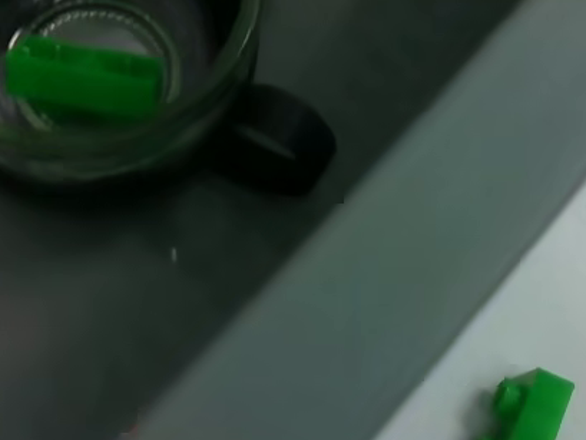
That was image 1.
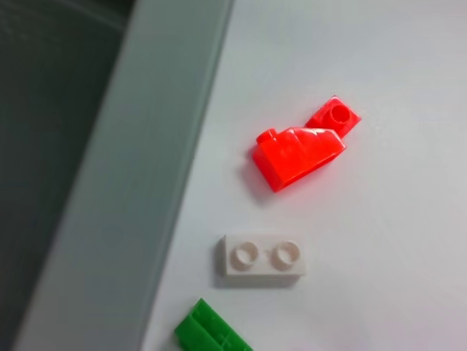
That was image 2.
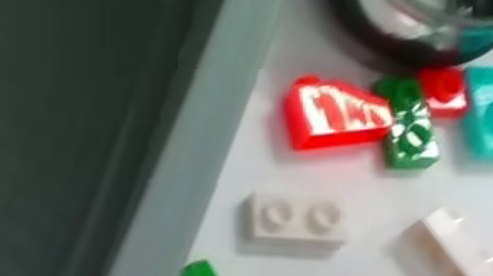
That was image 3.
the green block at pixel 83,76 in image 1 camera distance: 7 inches
